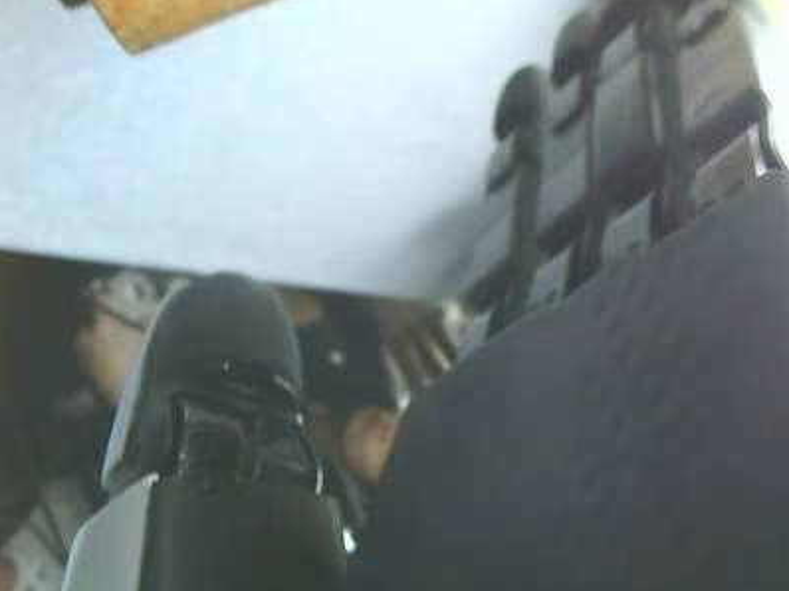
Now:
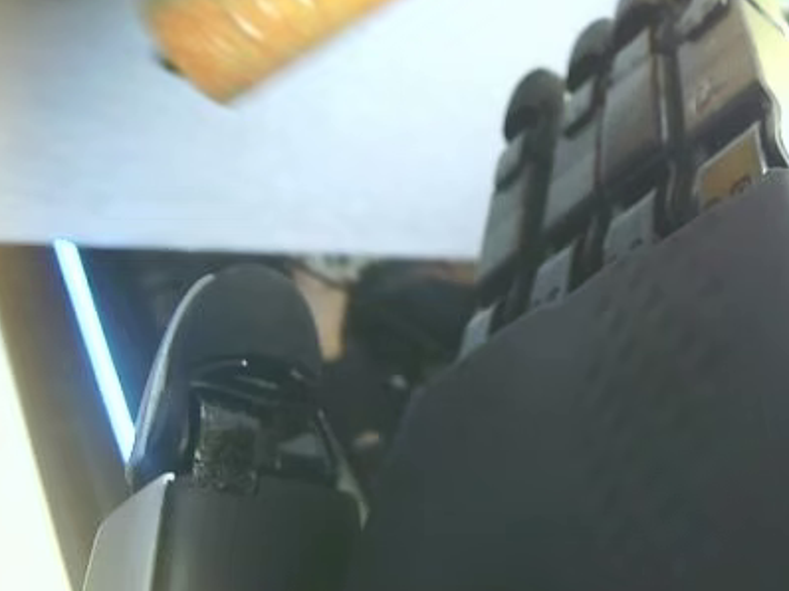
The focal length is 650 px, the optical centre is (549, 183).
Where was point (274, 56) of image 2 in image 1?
[207, 5]
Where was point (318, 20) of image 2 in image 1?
out of view
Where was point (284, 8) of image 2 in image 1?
out of view
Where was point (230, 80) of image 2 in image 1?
[149, 23]
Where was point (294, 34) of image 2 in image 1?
out of view
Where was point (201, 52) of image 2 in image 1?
out of view
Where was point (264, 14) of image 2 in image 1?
out of view
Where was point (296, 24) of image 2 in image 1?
out of view
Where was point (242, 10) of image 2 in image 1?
out of view
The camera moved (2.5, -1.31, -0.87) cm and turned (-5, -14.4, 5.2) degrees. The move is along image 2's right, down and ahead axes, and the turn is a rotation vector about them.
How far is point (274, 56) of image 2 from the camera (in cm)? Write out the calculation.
Match in image 1: (207, 5)
Lens distortion: small
Without the rotation = (207, 5) rotated by (5, 14.4, -5.2) degrees = (373, -15)
Shift in x = 373 − 274 = 99 px
Pixels from centre = 373 − 549 = -176 px
Depth = (focal length × move right − pixels from centre × move ahead) ÷ shift = (650 × 2.5 − (-176) × (-0.87)) ÷ 99 = (1625 − 153.12) ÷ 99 = 1471.88 ÷ 99 = 14.9 cm
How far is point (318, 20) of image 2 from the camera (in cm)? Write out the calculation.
Match in image 1: out of view, so can't triangulate
Depth ≈ 14.7 cm
